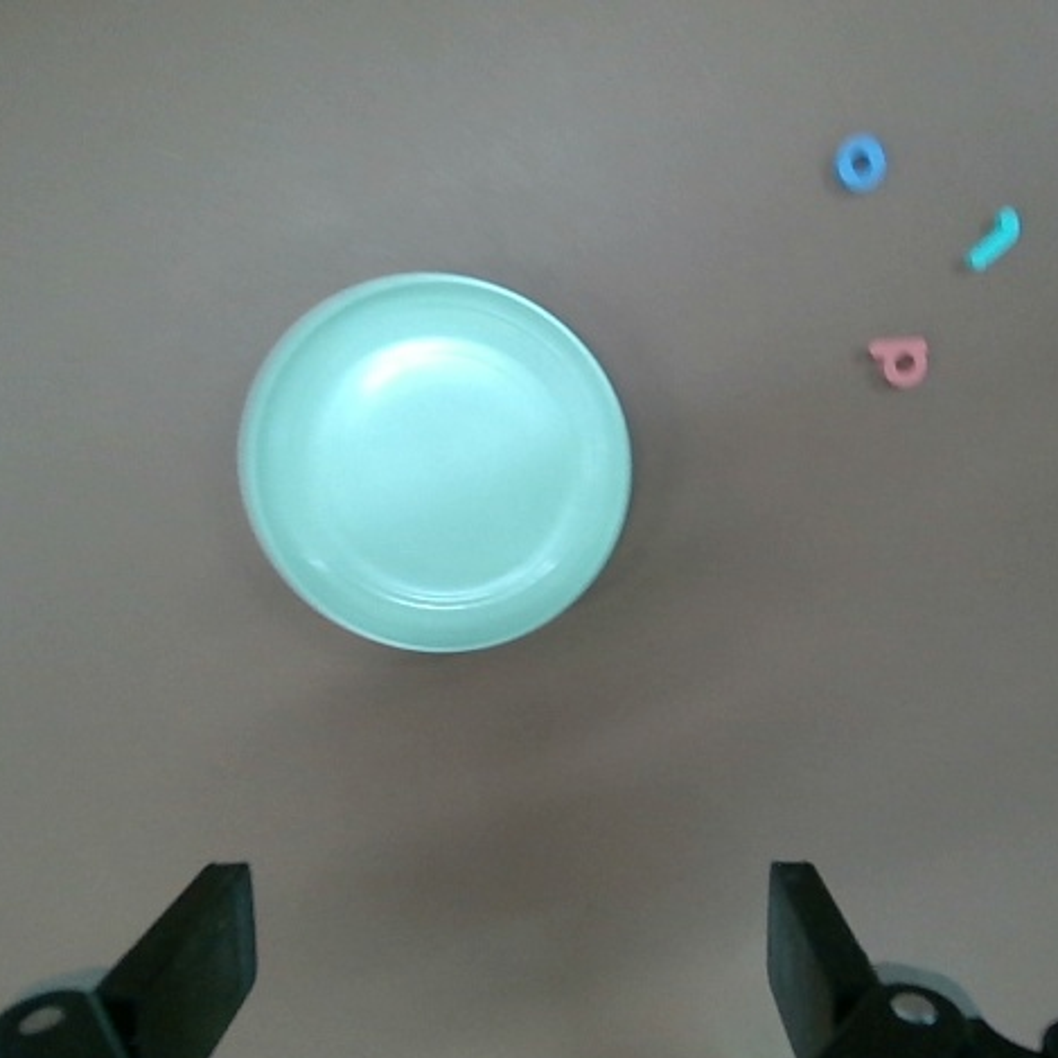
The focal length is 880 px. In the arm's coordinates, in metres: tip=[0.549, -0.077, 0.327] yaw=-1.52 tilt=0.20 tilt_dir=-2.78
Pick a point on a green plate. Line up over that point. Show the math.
Green plate: pixel (438, 452)
Going straight down, the gripper lands at: (511, 503)
Error right in the picture ~ -0.038 m
Error up in the picture ~ 0.029 m
Picture right, in the arm's axes = (cos(yaw), sin(yaw)) = (cos(-1.52), sin(-1.52)) = (0.051, -0.999)
Picture up, in the arm's axes = (-sin(yaw), cos(yaw)) = (0.999, 0.051)
Move = error right * picture right + error up * picture up = -0.038 * (0.051, -0.999) + 0.029 * (0.999, 0.051) = (0.027, 0.039) m
Target = tip + move = (0.549, -0.077) + (0.027, 0.039) = (0.576, -0.038) m
Length of the move = sqrt(0.027**2 + 0.039**2) = 0.047 m
Lined up to begin with (within 0.02 m)? 0.047 >= 0.02, so no
